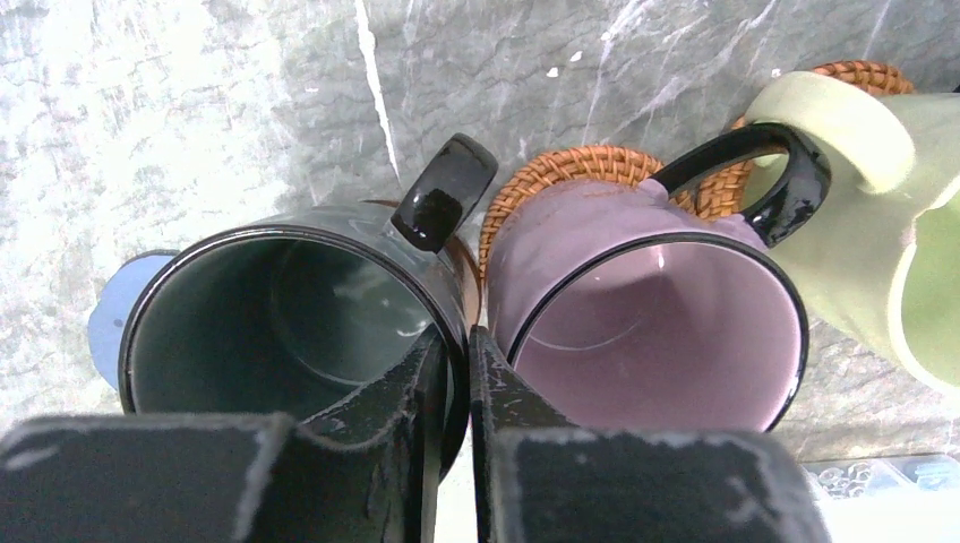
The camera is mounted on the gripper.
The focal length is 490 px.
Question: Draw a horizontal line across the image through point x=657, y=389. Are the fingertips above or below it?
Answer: above

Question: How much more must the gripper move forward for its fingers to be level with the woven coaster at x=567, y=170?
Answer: 8.1 cm

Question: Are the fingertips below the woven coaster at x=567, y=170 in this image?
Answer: yes

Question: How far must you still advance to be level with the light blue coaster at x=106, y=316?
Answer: 4.0 cm

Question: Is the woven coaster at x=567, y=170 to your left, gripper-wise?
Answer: no

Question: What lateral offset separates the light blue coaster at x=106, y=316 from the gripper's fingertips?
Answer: 16.0 cm left

